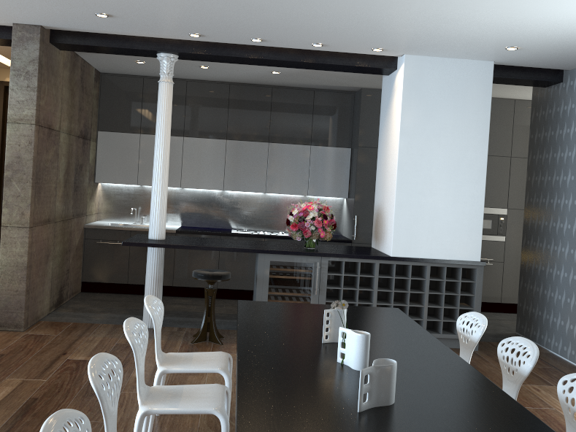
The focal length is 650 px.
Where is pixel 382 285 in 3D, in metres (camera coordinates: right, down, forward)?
(1.01, 0.75, 6.98)

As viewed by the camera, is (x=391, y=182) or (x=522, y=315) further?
(x=522, y=315)

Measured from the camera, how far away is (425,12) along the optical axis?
4977 millimetres

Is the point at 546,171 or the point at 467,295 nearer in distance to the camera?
the point at 467,295

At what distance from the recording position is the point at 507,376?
11.8ft

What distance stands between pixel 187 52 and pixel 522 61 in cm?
342

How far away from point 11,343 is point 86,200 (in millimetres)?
3022

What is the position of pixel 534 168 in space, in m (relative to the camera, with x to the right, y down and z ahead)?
(2.87, -0.56, 7.54)

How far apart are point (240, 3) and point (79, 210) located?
14.1ft

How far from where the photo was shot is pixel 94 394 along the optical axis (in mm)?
4706

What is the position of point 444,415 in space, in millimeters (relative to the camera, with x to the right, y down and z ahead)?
(613, 779, 2554)

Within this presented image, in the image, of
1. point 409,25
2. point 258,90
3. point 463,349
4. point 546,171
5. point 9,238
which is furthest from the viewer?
point 258,90

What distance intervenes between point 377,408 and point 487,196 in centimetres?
691

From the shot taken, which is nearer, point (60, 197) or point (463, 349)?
point (463, 349)

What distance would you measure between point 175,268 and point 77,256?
1273 millimetres

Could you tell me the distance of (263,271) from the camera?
657cm

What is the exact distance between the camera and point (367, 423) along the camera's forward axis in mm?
2413

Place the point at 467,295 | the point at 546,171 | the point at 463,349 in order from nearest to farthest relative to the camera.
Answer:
1. the point at 463,349
2. the point at 467,295
3. the point at 546,171

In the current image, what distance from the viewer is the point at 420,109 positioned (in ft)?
21.5

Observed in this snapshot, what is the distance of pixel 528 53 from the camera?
242 inches

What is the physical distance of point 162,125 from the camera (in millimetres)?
6781

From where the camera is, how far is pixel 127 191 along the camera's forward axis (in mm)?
9380

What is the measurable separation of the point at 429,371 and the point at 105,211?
7094mm
